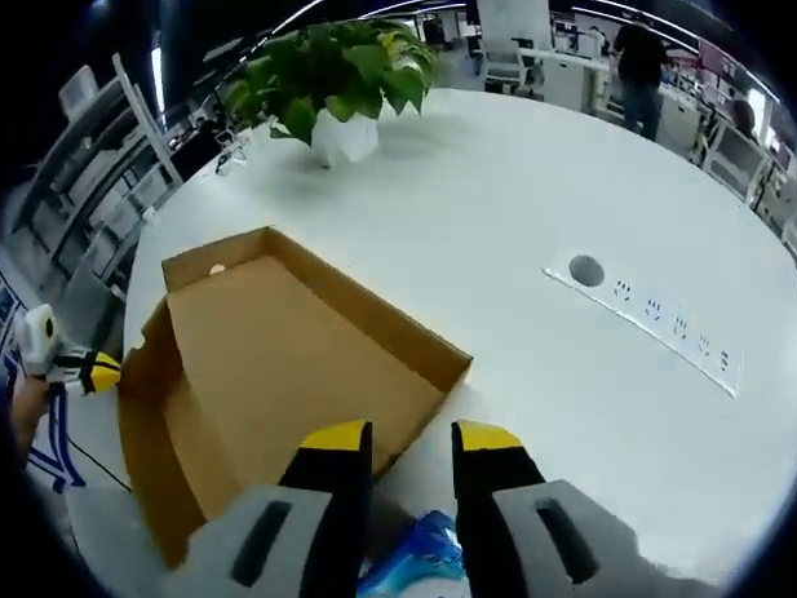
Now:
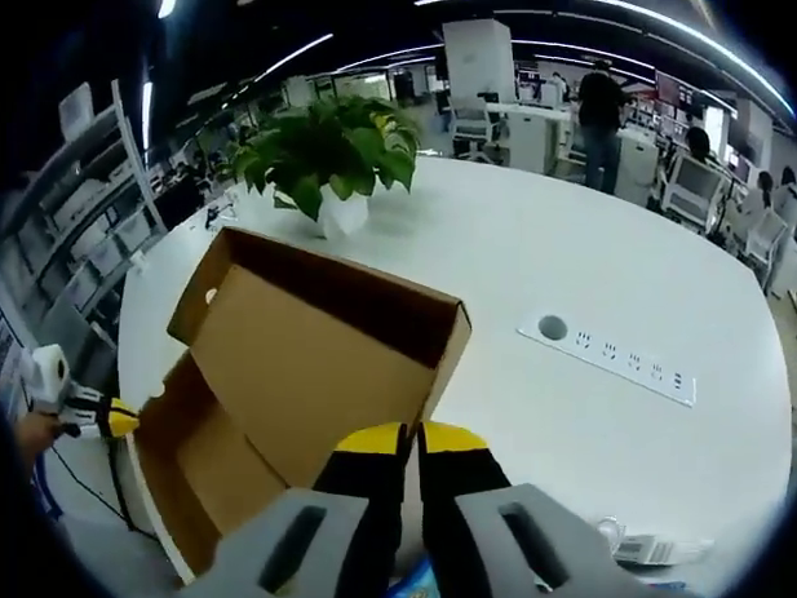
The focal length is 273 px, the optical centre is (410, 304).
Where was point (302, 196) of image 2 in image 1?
[294, 121]
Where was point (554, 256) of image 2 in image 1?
[590, 190]
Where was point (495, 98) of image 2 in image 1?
[529, 44]
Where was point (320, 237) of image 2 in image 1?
[325, 166]
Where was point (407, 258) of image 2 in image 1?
[417, 183]
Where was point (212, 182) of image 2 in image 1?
[233, 133]
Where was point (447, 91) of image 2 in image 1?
[479, 35]
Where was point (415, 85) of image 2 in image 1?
[445, 31]
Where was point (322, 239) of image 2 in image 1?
[326, 169]
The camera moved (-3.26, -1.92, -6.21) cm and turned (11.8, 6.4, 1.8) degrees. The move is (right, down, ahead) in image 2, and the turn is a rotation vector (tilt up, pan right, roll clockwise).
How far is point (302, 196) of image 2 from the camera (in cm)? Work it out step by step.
Match in image 1: (294, 121)
Lens distortion: too large to triangulate
Estimated depth ≈ 37.5 cm
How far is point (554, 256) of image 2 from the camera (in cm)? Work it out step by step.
Match in image 1: (590, 190)
Lens distortion: too large to triangulate
Estimated depth ≈ 42.3 cm
